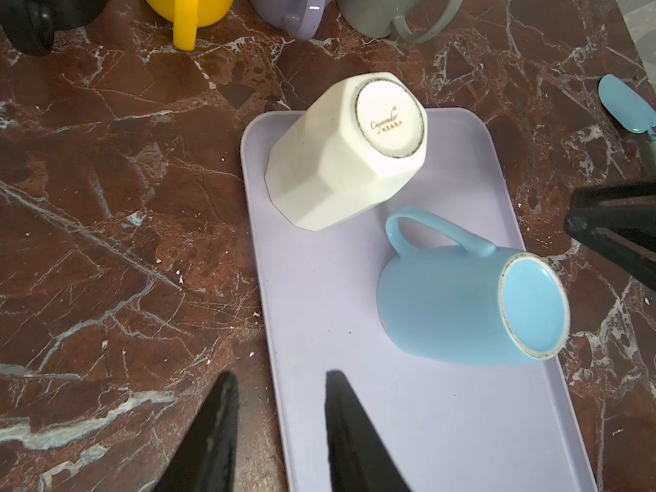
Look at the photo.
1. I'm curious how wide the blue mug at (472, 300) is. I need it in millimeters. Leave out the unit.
79
